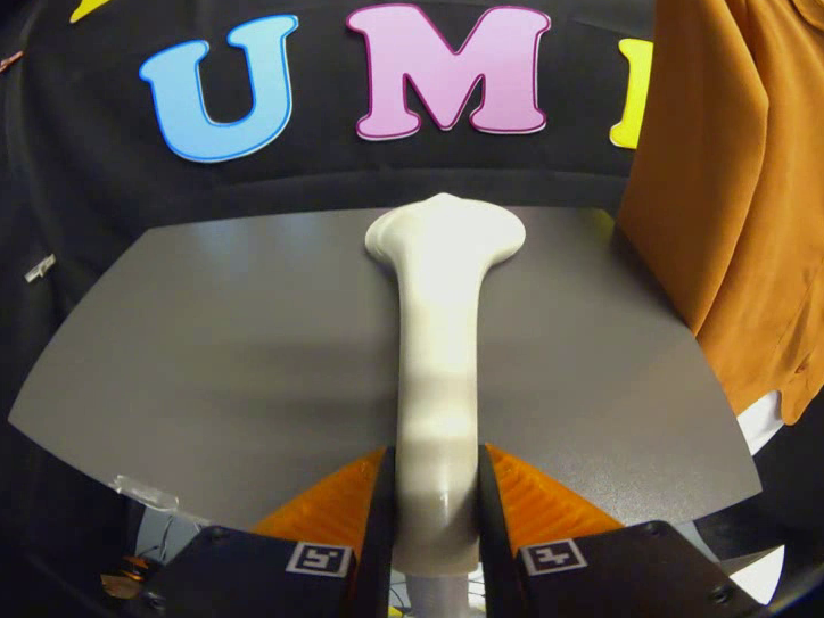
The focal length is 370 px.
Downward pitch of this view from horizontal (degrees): 46 deg
